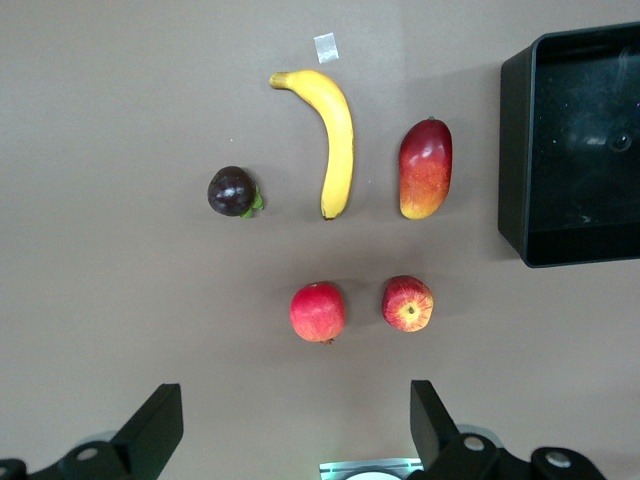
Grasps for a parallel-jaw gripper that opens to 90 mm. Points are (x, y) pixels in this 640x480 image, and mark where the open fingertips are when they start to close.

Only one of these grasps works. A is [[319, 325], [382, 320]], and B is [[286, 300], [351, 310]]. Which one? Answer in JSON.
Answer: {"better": "B", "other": "finger_hits_object"}

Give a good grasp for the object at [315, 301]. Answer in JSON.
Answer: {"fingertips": [[285, 307], [350, 313]]}

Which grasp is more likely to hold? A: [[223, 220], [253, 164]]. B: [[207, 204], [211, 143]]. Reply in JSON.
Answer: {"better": "A", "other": "slips"}

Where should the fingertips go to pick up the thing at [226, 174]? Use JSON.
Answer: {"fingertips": [[213, 164], [256, 216]]}

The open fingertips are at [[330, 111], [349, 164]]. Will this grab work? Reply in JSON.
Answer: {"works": false, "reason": "too_narrow"}

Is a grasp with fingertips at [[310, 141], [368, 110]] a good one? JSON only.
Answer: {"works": true}

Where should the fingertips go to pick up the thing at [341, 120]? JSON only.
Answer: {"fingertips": [[318, 143], [361, 126]]}

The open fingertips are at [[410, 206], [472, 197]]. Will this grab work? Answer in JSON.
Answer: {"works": false, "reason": "finger_hits_object"}

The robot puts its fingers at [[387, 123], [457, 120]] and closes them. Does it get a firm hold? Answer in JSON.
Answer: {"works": false, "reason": "slips"}

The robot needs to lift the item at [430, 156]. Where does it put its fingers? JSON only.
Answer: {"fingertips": [[389, 171], [456, 166]]}

